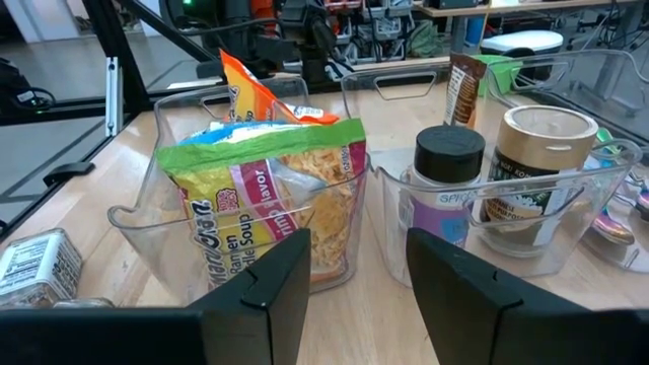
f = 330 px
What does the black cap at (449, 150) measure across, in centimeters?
Roughly 4.1 cm
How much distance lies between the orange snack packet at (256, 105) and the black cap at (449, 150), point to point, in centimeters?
Roughly 17.7 cm
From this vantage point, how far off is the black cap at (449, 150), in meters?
Roughly 0.210 m
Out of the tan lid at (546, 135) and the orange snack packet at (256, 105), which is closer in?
The tan lid
